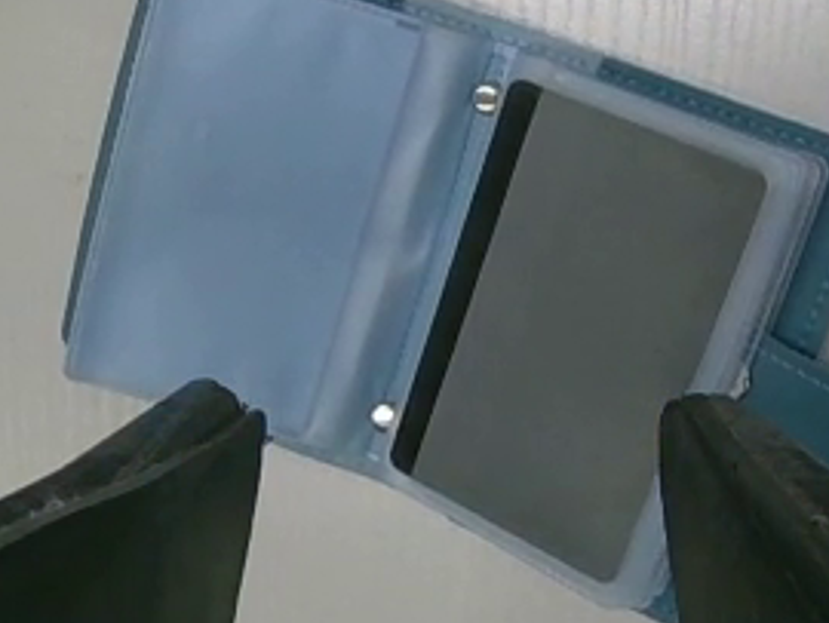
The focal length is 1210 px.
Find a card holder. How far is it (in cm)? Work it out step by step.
Position in the image: (287, 204)
Endpoints: (405, 488), (564, 43)
Size in pixels = sqrt((564 - 405)^2 + (488 - 43)^2) = 473 px
Actual size ≈ 9.7 cm
Distance = focal length * actual size / size in pixels = 1210 * 9.7 / 473 = 24.8 cm
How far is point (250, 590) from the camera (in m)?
0.28
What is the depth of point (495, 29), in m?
0.24
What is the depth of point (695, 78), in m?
0.23
